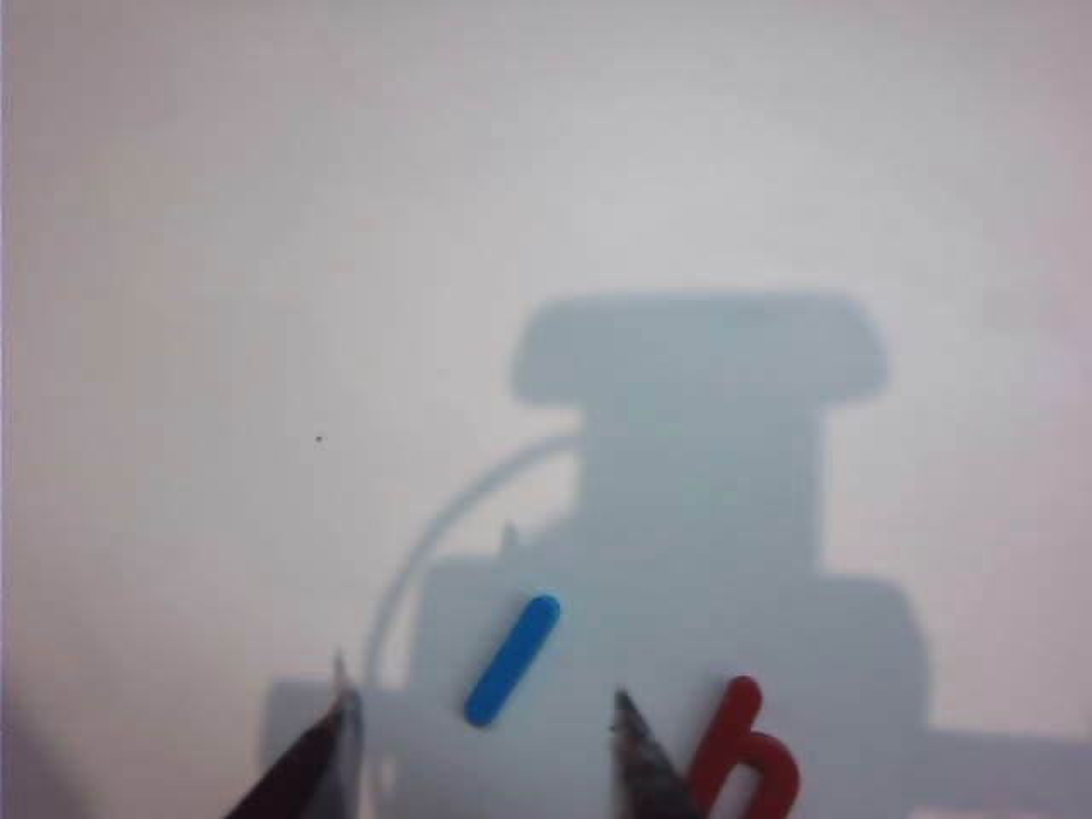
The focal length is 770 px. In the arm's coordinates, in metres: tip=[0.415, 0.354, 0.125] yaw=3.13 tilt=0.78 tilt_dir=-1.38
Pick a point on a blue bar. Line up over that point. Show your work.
Blue bar: pixel (511, 661)
Going straight down, the gripper lands at: (589, 648)
Offset right in the picture ≈ -0.017 m
Offset up in the picture ≈ -0.003 m
Picture right, in the arm's axes = (cos(yaw), sin(yaw)) = (cos(3.13), sin(3.13)) = (-1.000, 0.012)
Picture up, in the arm's axes = (-sin(yaw), cos(yaw)) = (-0.012, -1.000)
Move = offset right * picture right + offset up * picture up = -0.017 * (-1.000, 0.012) + (-0.003) * (-0.012, -1.000) = (0.017, 0.003) m
New position = tip + move = (0.415, 0.354) + (0.017, 0.003) = (0.432, 0.357) m
Length of the move = sqrt(0.017^2 + 0.003^2) = 0.017 m
Lined up already (within 0.02 m)? 0.017 < 0.02, so yes
